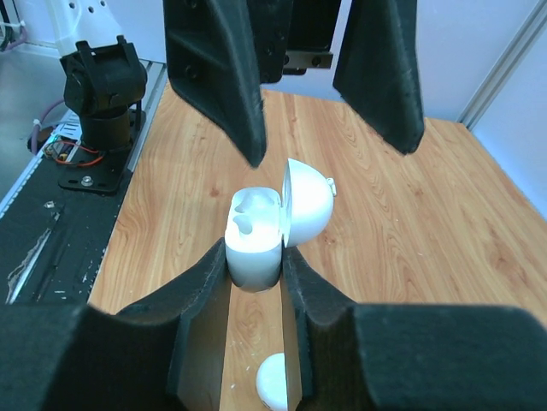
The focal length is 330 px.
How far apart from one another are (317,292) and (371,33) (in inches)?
4.79

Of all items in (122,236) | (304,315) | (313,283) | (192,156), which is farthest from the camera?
(192,156)

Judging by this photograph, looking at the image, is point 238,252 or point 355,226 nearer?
point 238,252

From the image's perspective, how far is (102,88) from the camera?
0.378m

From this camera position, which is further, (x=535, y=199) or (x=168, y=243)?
(x=535, y=199)

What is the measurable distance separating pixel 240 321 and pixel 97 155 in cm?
30.7

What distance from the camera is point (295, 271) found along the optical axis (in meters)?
0.104

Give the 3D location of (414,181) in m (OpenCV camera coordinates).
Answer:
(0.259, -0.038, 0.597)

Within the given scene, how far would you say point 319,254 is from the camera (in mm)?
432

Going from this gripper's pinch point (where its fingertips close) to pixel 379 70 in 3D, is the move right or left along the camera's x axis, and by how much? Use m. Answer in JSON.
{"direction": "right", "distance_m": 0.054}

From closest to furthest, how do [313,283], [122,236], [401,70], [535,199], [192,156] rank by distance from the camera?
[313,283], [401,70], [122,236], [192,156], [535,199]

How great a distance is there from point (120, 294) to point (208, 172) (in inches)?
8.68

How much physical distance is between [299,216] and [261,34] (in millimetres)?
104

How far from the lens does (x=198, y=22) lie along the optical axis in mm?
147

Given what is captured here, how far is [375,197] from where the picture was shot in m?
0.541

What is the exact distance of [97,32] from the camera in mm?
370

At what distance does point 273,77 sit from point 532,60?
77.6 cm

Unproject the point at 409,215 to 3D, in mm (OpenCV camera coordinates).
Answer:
(220, 19, 526)

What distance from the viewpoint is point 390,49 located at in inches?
5.45

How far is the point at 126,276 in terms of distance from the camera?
354 mm

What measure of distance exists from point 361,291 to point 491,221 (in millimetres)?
319

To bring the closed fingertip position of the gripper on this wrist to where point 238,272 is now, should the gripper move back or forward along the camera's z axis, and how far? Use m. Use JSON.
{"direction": "back", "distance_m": 0.031}

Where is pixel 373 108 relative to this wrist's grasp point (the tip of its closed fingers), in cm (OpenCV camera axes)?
(5.4, -6.3, 0.4)

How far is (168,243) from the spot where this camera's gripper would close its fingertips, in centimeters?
27.4

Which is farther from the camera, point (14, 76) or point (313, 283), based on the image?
point (14, 76)

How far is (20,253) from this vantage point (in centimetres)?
34.3

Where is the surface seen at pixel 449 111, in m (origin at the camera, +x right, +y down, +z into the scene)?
(0.450, -0.230, 0.829)
